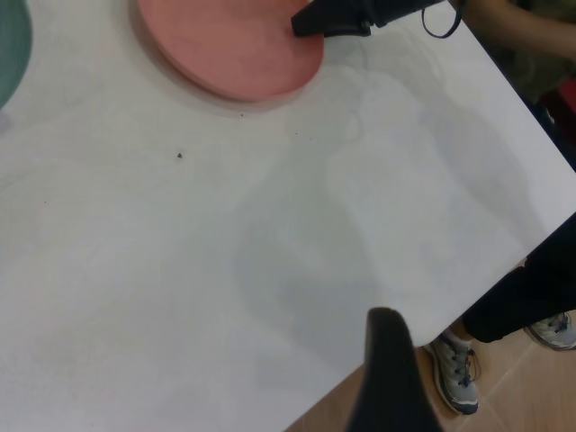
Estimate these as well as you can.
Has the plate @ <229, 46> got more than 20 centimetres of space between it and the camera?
yes

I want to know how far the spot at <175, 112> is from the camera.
50.2 centimetres

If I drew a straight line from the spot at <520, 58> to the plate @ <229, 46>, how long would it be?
61.5 centimetres

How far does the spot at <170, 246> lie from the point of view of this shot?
44.3 centimetres

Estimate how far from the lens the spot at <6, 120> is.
42.5 centimetres

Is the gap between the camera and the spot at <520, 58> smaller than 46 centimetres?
no

